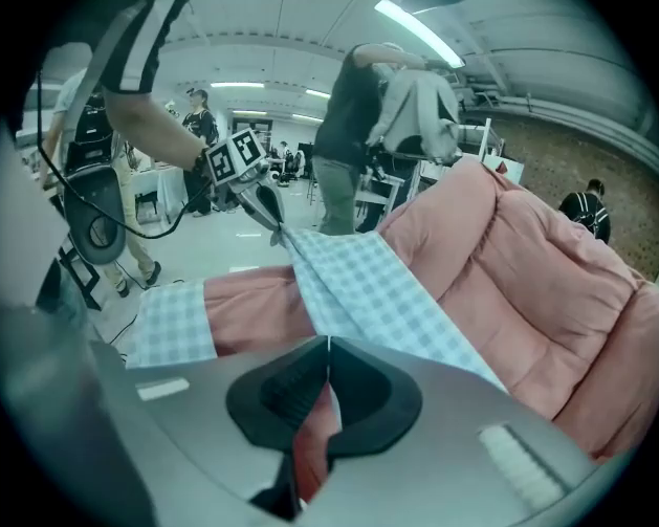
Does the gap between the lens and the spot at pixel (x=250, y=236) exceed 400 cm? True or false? False.
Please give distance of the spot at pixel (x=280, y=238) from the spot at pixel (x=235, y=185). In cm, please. 13.0 cm.
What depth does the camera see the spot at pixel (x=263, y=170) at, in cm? 26.4 cm.
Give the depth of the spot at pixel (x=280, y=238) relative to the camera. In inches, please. 12.2 in.
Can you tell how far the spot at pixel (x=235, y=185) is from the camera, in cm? 24.0 cm.
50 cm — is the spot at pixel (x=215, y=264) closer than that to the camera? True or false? False.
